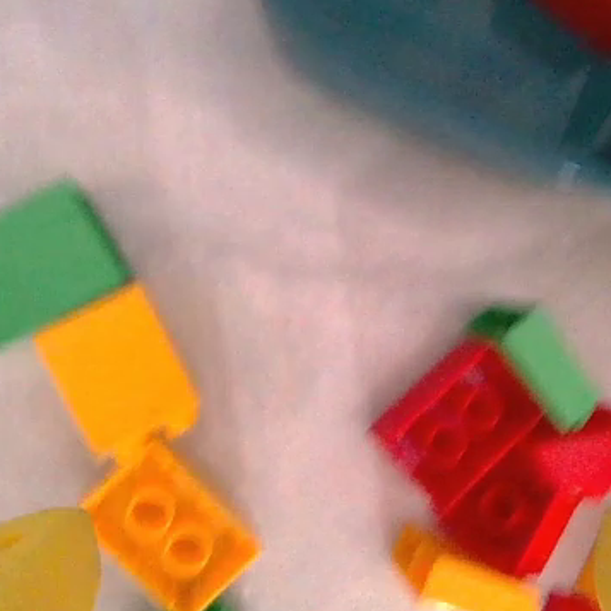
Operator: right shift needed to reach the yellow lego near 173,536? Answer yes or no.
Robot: no
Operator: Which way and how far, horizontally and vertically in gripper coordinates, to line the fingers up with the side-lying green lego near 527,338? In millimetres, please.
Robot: right by 58 millimetres, down by 33 millimetres
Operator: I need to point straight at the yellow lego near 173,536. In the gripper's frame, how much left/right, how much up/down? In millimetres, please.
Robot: left by 50 millimetres, down by 79 millimetres
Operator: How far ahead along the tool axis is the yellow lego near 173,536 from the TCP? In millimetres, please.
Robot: about 77 millimetres
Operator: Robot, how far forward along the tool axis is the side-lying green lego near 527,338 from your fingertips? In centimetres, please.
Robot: about 11.4 centimetres
